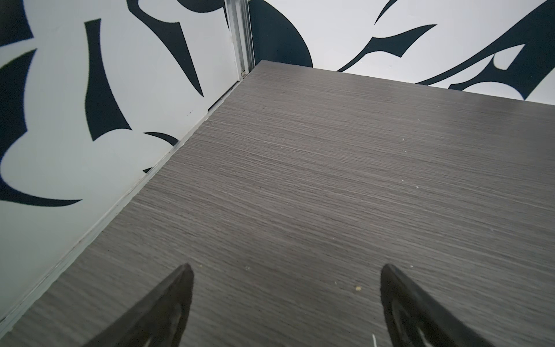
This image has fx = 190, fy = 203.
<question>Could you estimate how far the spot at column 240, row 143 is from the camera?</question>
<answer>~10.4 inches.</answer>
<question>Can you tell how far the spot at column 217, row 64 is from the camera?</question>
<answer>~15.4 inches.</answer>
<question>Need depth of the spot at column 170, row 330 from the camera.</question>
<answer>~3.2 inches.</answer>
